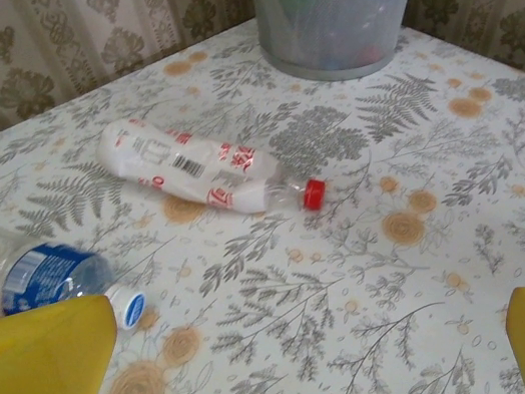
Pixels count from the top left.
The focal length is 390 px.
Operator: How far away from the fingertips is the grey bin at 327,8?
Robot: The Euclidean distance from the gripper fingertips to the grey bin at 327,8 is 442 millimetres.
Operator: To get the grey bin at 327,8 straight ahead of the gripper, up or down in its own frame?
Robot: In the gripper's frame, the vertical direction toward the grey bin at 327,8 is up.
